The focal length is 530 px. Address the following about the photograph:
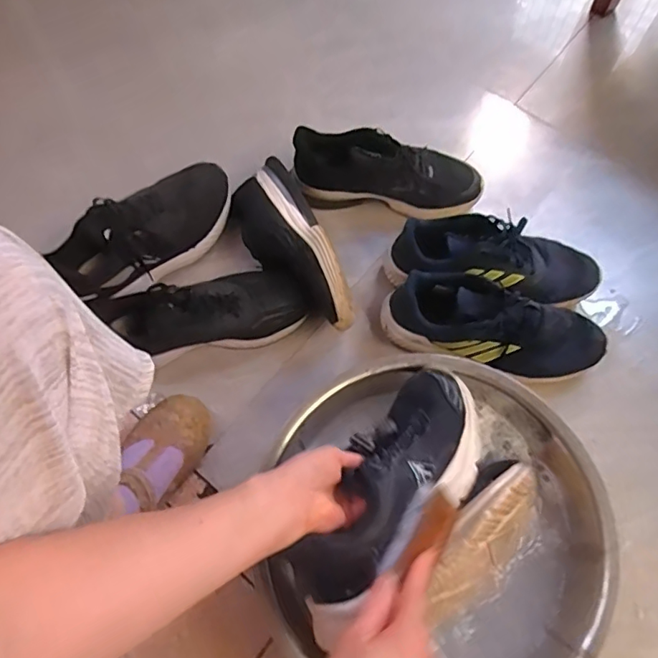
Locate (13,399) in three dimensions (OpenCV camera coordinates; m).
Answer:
(-0.162, 0.036, 0.271)

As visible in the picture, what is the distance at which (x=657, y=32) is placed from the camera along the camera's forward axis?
139.8 centimetres

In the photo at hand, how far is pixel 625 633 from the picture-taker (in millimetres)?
630

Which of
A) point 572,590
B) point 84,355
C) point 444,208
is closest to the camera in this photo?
point 84,355

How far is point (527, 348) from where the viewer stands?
695mm

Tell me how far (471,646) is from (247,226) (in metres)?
0.608

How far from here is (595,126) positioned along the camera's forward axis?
91.8 centimetres

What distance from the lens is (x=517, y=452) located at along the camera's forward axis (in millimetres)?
645

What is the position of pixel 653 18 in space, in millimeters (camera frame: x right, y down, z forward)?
(848, -812, 1382)

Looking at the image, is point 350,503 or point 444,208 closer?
point 350,503

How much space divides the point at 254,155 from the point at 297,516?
2.429ft

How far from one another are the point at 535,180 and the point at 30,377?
81.8 centimetres

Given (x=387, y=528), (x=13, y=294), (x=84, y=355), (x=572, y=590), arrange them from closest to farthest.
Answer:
1. (x=13, y=294)
2. (x=84, y=355)
3. (x=387, y=528)
4. (x=572, y=590)

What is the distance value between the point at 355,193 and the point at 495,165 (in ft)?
0.845

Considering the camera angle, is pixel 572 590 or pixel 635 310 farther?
pixel 635 310

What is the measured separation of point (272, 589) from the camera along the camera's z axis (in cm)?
63.0

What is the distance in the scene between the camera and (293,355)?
0.761 meters

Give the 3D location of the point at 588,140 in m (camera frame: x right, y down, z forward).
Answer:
(0.444, -0.321, 0.904)

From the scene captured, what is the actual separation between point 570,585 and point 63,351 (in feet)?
1.851

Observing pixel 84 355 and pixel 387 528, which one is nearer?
pixel 84 355

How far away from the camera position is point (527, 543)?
609 mm

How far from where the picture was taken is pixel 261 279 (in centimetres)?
75.8

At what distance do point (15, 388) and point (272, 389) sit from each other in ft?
1.619
